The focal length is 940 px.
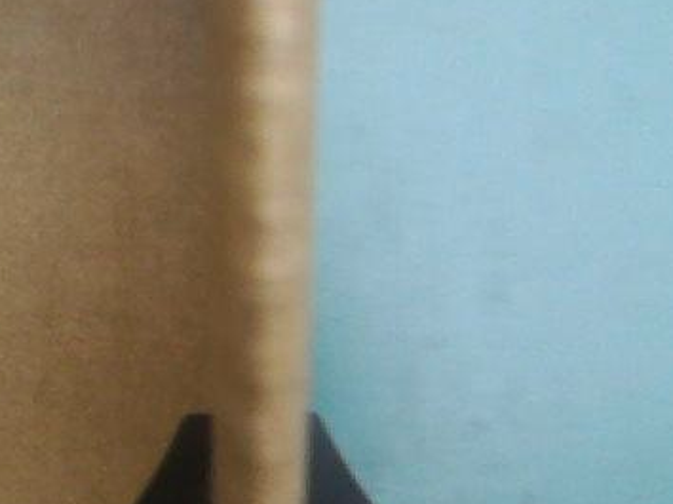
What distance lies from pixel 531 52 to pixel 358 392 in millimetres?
118

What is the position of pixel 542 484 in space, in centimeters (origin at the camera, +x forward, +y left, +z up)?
(29.6, -6.2, -7.0)

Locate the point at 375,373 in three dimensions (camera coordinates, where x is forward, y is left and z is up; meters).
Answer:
(0.289, -0.012, -0.037)

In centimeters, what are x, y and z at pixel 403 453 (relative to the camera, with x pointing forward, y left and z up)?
(28.9, -2.0, -6.1)

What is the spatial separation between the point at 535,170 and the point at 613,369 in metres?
0.066

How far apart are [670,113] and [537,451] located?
0.369 feet

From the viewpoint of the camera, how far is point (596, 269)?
0.300 meters

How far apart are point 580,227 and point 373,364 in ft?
0.253

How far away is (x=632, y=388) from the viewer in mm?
300

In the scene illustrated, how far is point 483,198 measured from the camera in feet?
0.963

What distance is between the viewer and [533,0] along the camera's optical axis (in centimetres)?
29.3

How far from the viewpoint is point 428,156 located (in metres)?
0.290

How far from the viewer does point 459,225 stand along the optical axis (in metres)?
0.291

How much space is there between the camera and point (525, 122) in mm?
300

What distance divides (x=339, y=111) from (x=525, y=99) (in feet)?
0.191

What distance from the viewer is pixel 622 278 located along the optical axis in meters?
0.301

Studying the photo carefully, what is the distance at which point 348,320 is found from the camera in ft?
0.955
